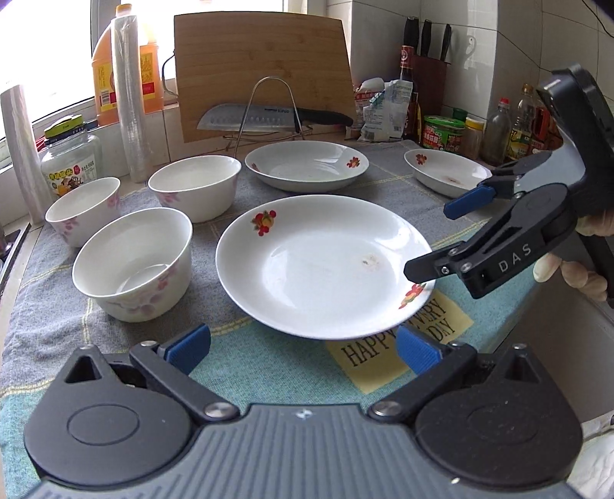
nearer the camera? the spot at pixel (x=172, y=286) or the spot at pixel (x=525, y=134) the spot at pixel (x=172, y=286)
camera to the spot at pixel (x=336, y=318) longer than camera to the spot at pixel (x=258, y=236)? nope
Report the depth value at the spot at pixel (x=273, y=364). 180 mm
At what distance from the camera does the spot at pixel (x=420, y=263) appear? 180 mm
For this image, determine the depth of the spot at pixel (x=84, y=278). 175 mm
